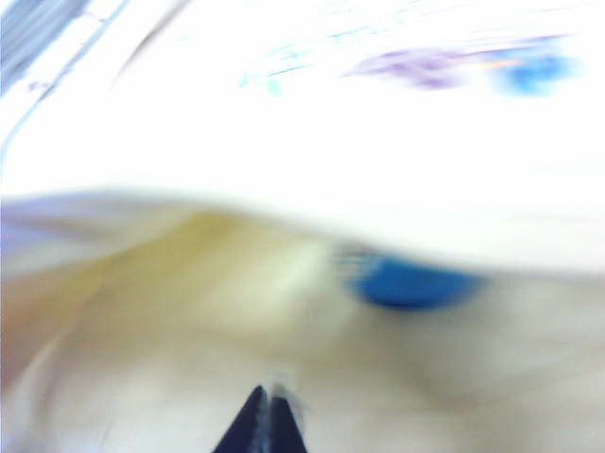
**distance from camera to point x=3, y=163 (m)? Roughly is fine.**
I'd estimate 0.44 metres.

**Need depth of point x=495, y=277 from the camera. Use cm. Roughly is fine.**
18 centimetres from the camera.

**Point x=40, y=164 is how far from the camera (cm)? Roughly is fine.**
Roughly 41 centimetres.

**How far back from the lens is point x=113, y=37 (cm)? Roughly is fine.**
Around 44 centimetres.

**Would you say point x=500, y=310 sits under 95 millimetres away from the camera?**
nope

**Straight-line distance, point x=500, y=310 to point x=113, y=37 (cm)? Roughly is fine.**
Approximately 45 centimetres.

